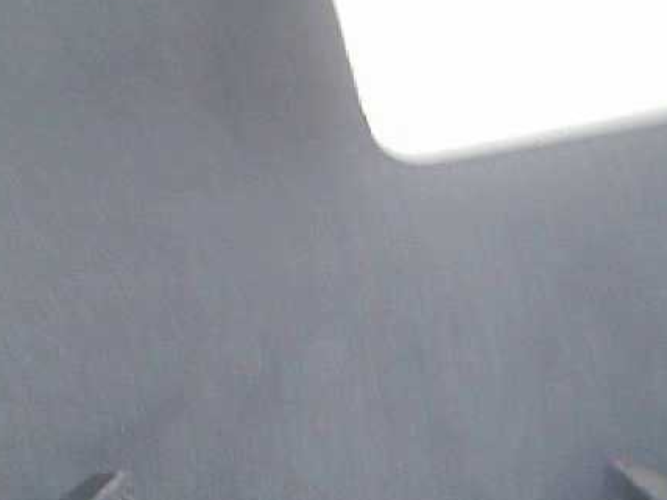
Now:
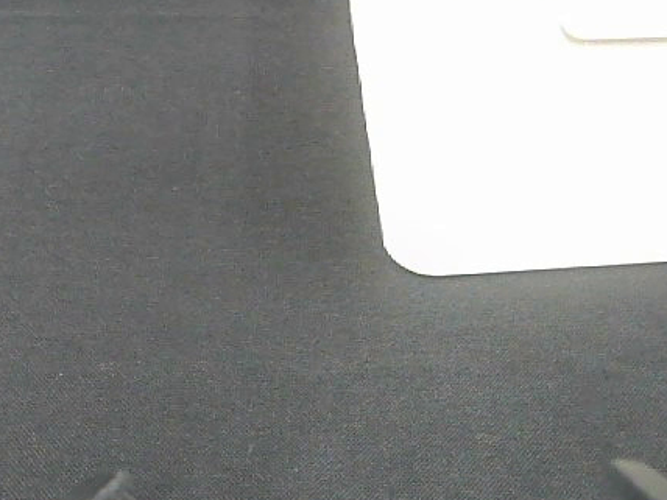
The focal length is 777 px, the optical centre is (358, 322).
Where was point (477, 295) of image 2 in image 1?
[474, 171]
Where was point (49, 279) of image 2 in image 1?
[24, 199]
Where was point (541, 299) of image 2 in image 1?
[541, 169]
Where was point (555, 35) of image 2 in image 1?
out of view
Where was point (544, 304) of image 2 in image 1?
[544, 174]
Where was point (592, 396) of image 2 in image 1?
[600, 266]
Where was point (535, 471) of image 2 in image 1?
[546, 349]
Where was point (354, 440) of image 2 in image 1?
[361, 336]
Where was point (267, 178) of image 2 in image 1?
[239, 64]
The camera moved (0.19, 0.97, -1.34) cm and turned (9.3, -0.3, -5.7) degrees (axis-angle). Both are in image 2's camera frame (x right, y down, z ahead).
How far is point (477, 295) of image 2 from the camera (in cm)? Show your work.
Same point in image 1: (474, 171)
Lens distortion: small
Without the rotation = (474, 171) rotated by (-9.3, 0.3, 5.7) degrees = (484, 311)
Disparity in y = 311 - 295 = 16 px
Pixels from centre = 311 - 322 = -11 px
Depth = (focal length * move down - pixels from centre * move ahead) / disparity = (777 * 0.97 - (-11) * (-1.34)) / 16 = (753.69 - 14.74) / 16 = 738.95 / 16 = 46.2 cm
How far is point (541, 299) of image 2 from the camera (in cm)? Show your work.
Same point in image 1: (541, 169)
Lens distortion: small
Without the rotation = (541, 169) rotated by (-9.3, 0.3, 5.7) degrees = (550, 315)
Disparity in y = 315 - 299 = 16 px
Pixels from centre = 315 - 322 = -7 px
Depth = (focal length * move down - pixels from centre * move ahead) / disparity = (777 * 0.97 - (-7) * (-1.34)) / 16 = (753.69 - 9.38) / 16 = 744.31 / 16 = 46.5 cm
